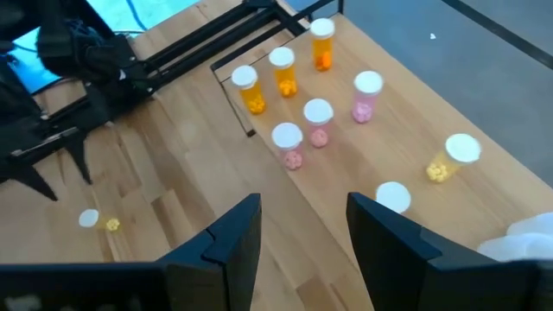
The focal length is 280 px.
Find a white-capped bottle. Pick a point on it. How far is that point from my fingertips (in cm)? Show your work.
Where the fingertips would meet: at (309, 203), depth ≈ 10.9 cm
White-capped bottle: at (393, 198), depth ≈ 22.3 cm
Forward = object depth - fingertip depth = 22.3 - 10.9 = 11.4 cm
Right of the fingertips ≈ 7.8 cm
Down from the fingertips ≈ 1.5 cm
Distance = √(forward² + right² + down²) = √(11.4² + 7.8² + 1.5²) = 13.9 cm
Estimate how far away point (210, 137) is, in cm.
51.7
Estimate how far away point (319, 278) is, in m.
0.398
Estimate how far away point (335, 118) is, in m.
0.329
